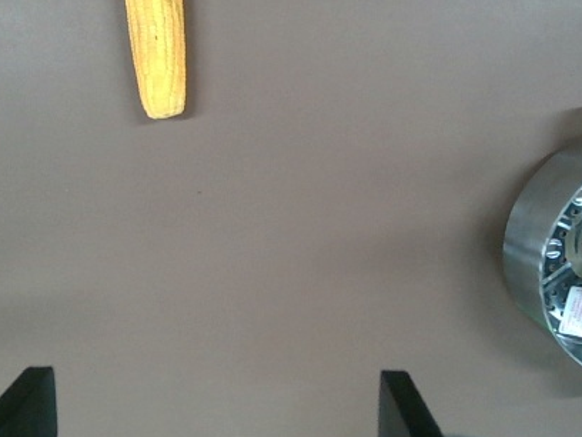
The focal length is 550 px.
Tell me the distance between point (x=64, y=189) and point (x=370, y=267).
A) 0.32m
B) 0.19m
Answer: A)
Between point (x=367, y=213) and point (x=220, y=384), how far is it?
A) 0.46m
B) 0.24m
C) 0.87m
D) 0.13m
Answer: B)
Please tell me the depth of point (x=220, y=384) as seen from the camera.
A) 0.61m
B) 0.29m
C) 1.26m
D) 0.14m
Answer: A)
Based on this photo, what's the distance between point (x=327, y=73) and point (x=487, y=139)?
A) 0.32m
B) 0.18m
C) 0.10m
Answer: B)
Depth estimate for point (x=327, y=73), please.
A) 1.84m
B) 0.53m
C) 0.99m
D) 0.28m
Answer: B)
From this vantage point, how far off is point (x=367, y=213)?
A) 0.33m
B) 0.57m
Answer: B)
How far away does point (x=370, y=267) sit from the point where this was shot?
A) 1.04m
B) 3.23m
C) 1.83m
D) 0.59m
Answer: D)
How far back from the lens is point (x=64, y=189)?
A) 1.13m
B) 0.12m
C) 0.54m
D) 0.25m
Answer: C)
